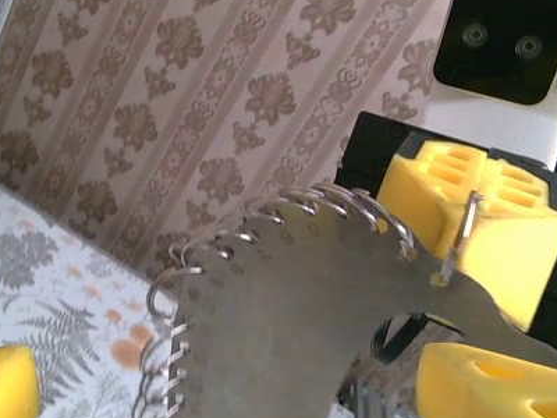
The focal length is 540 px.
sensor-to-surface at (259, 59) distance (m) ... 0.685
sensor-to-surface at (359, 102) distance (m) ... 0.691
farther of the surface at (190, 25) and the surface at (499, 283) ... surface at (190, 25)
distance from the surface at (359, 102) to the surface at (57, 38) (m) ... 0.416
